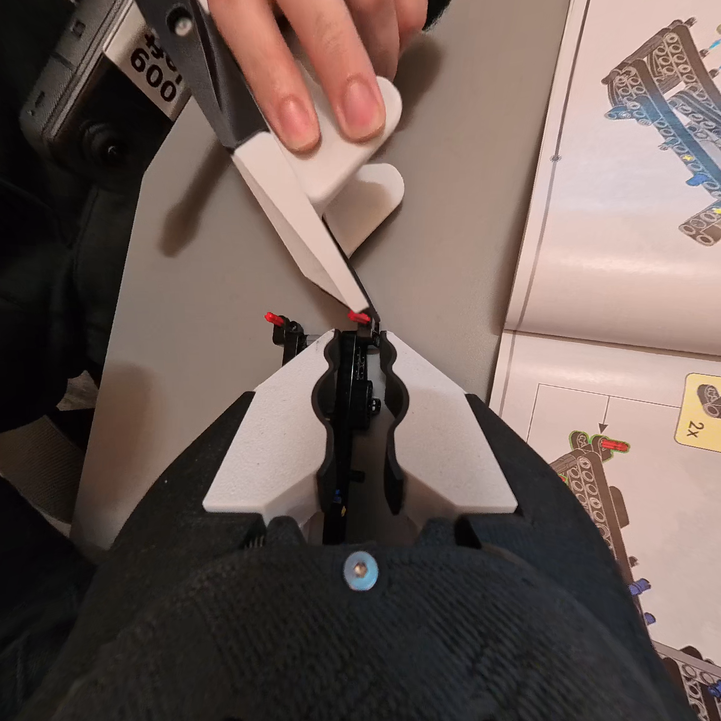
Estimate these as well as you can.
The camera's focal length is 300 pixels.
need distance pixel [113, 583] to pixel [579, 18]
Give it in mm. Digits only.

252

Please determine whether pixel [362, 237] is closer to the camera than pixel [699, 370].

Nope

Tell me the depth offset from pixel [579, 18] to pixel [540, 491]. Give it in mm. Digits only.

-70

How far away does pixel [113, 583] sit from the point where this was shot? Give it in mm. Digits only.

51

